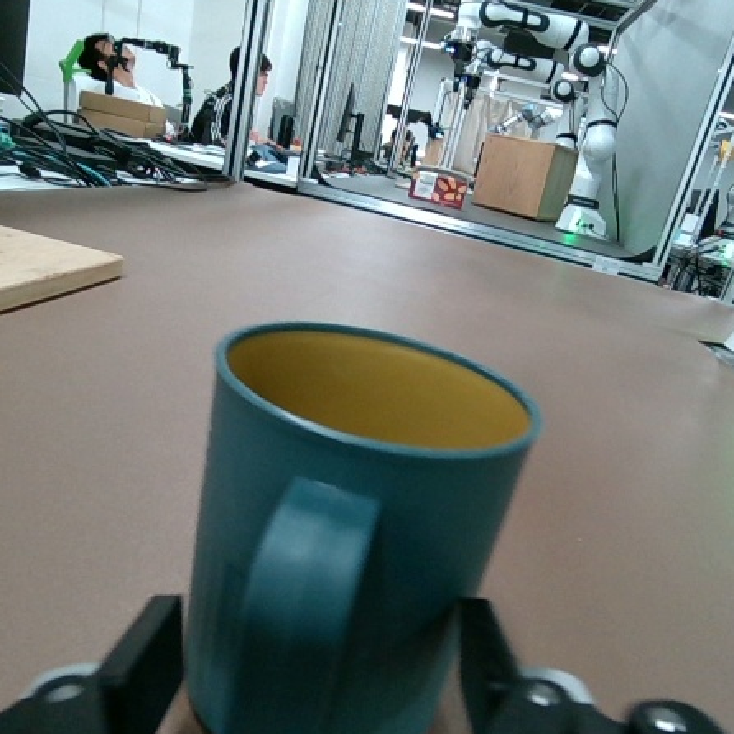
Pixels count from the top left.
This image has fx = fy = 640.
[request] lateral offset of the cup at (372, 520) from the end effector's fingertips. In millimetres, please. A rough figure will do.
[reply] 13 millimeters to the right.
[request] Camera-to-cup at (372, 520) range, in millimetres? A rough figure will do.
[reply] 117 millimeters.
